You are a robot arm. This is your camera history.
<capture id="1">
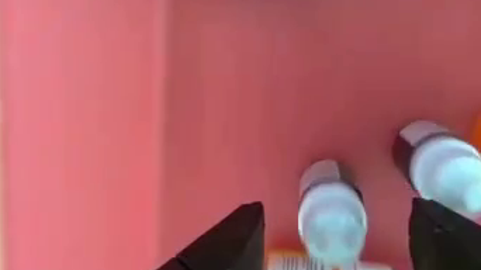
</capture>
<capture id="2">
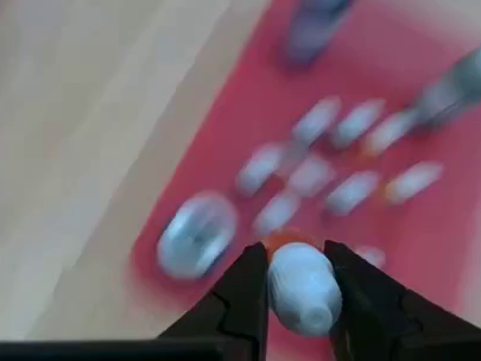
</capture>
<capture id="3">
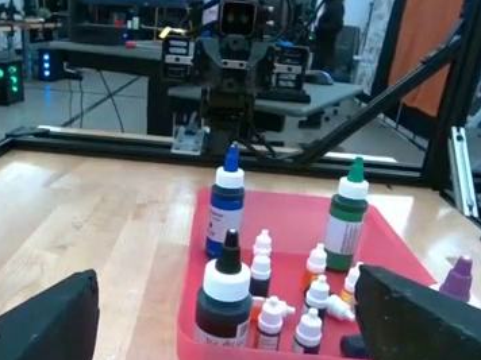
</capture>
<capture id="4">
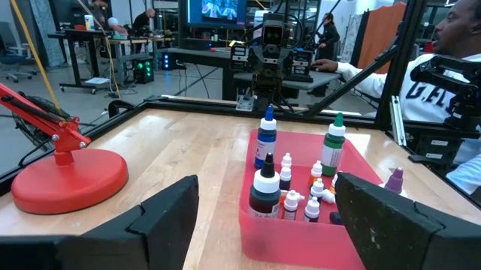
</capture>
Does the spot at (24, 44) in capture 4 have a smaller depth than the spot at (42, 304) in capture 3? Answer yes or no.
No.
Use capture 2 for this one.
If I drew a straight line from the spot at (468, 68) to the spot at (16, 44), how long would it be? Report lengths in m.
Approx. 0.312 meters.
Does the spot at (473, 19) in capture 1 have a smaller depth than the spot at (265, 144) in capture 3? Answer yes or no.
Yes.
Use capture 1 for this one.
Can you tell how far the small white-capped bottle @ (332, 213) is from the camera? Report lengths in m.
Approx. 0.114 meters.
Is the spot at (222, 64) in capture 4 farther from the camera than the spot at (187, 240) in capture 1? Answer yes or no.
Yes.
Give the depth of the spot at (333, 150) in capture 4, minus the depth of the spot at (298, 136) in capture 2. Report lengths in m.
0.145 meters.
